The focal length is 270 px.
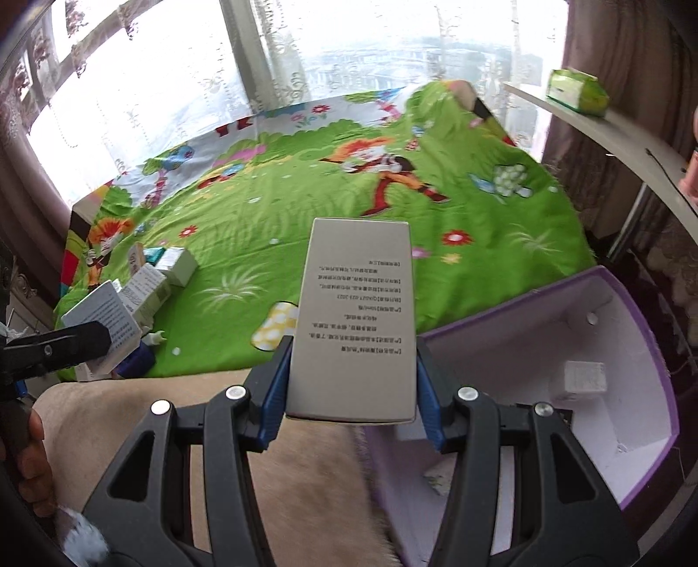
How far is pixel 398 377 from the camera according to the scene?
0.310 feet

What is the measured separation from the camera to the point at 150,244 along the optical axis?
38.6 cm

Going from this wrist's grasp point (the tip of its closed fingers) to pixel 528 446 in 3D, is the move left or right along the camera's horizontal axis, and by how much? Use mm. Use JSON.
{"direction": "right", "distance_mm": 51}

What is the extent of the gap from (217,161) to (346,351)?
64.2 cm

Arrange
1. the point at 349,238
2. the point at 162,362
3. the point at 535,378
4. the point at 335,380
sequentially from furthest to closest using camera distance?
the point at 535,378, the point at 162,362, the point at 349,238, the point at 335,380

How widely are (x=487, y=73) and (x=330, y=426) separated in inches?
32.15

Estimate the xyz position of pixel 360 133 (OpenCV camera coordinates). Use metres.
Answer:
(0.015, -0.289, 0.512)

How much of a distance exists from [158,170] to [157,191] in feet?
0.293

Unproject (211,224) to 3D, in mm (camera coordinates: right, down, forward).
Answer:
(-224, -73, 380)

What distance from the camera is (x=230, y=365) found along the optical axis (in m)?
0.220

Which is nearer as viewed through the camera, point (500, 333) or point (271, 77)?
point (500, 333)

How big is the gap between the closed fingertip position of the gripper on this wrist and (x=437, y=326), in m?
0.115

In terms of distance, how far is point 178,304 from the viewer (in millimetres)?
281

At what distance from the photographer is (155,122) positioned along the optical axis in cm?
50.9

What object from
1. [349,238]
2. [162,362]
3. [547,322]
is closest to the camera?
[349,238]

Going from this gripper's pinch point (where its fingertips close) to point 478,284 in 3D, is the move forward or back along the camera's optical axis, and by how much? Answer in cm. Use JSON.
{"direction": "forward", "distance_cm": 10.7}

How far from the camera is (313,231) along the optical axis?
130 mm

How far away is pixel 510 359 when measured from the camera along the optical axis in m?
0.272

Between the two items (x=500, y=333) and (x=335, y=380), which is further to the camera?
(x=500, y=333)

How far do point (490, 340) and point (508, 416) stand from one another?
8.36 inches

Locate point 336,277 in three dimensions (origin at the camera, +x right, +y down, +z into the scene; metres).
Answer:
(-0.007, 0.003, 0.118)

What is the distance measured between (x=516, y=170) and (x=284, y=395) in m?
0.376

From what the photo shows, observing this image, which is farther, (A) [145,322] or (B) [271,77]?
(B) [271,77]

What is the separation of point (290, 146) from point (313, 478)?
581 mm

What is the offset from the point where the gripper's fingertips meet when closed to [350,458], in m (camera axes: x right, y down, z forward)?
(-0.003, 0.089, 0.019)

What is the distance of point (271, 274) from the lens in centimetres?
28.7

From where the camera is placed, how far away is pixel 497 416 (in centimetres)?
6.2
